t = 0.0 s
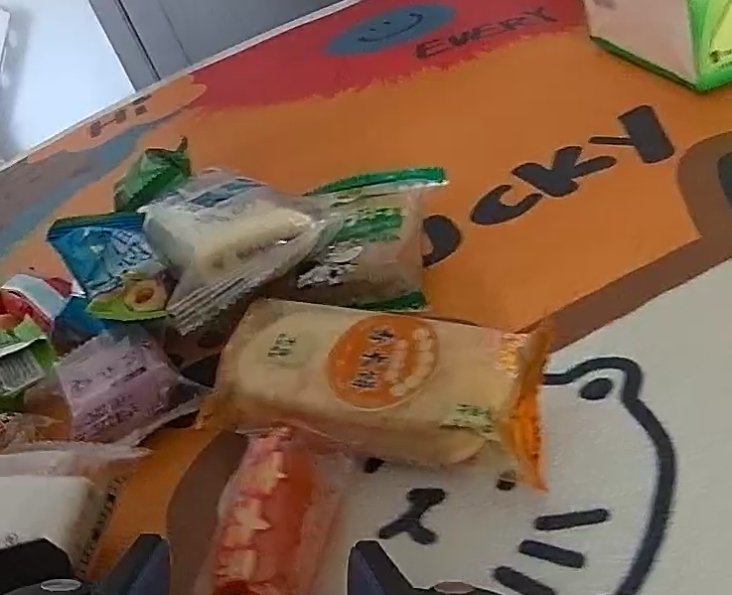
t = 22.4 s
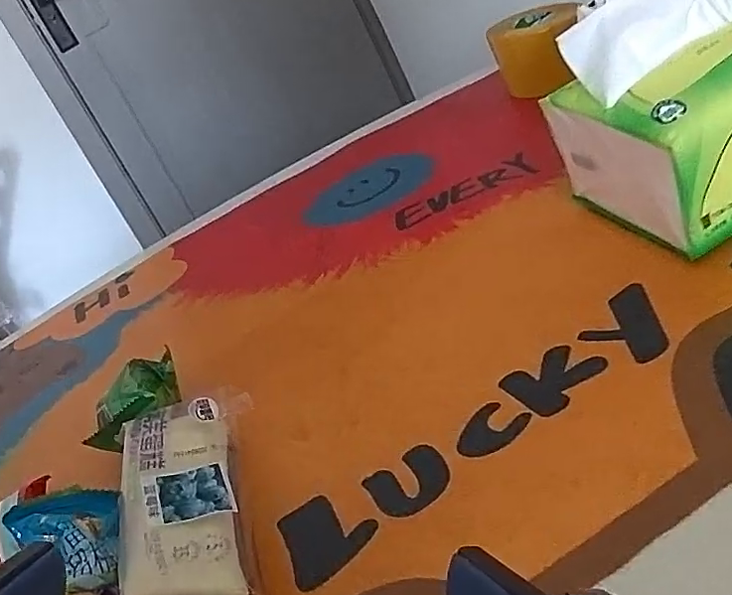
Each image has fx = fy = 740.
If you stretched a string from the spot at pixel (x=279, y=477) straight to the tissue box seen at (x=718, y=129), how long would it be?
0.23 m
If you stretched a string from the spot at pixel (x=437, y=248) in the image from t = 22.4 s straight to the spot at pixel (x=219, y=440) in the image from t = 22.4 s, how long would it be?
0.17 m
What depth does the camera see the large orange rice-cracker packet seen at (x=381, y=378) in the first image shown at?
0.19 m
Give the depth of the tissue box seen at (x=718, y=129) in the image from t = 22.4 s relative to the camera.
0.27 m
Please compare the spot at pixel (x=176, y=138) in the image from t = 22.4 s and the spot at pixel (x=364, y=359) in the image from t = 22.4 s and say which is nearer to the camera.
the spot at pixel (x=364, y=359) in the image from t = 22.4 s
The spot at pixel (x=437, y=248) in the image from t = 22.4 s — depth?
0.39 m
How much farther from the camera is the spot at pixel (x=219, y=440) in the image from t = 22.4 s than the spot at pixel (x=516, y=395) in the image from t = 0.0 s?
0.11 m
